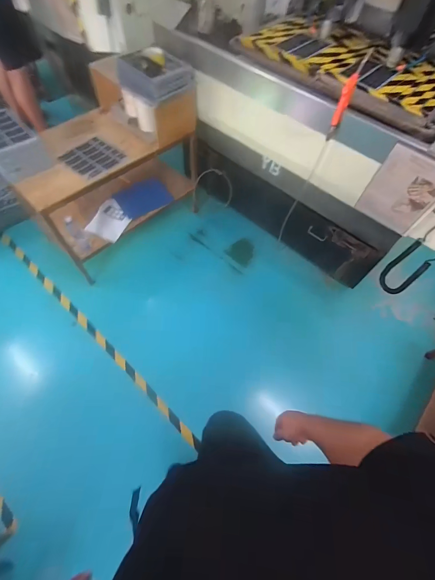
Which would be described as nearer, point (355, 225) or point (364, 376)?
point (355, 225)

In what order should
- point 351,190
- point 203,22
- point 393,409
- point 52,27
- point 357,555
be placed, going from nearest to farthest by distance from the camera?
1. point 357,555
2. point 351,190
3. point 203,22
4. point 393,409
5. point 52,27

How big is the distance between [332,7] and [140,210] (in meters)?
1.39

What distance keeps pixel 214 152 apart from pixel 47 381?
5.163ft

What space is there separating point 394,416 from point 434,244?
42.25 inches

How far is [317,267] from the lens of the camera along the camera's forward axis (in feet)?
5.40

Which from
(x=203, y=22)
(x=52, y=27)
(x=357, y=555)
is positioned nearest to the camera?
(x=357, y=555)

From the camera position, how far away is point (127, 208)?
5.643ft

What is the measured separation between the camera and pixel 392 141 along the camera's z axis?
87.9cm

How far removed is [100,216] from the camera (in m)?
1.51

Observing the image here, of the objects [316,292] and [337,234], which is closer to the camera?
[337,234]

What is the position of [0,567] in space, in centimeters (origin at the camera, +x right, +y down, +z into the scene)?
(-83.4, 106.7, 103.9)

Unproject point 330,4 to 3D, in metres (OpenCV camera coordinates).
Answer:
(0.523, -1.323, 1.255)

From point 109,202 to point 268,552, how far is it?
1.60m

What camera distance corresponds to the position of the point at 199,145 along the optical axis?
1618mm

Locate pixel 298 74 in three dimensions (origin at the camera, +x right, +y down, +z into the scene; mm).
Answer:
(366, -972, 1218)

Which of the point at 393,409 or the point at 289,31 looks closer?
the point at 289,31

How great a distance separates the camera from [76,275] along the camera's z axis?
158.8 cm

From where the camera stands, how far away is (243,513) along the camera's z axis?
15.66 inches

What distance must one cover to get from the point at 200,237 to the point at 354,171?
1.07 meters

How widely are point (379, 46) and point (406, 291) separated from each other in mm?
1285

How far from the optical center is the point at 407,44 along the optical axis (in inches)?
44.95

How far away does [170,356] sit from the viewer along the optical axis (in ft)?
7.13
